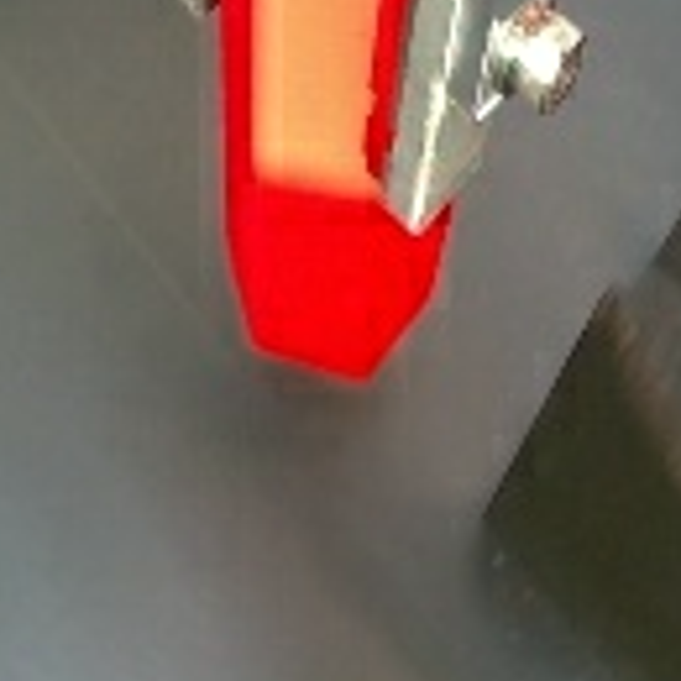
Which of the spot at pixel (75, 185) and the spot at pixel (416, 23) is the camera farther from?
The spot at pixel (75, 185).
What is the distance between the camera and the spot at pixel (170, 165)?
24.0 cm.
what depth is the spot at pixel (227, 589) at
19.7 cm.
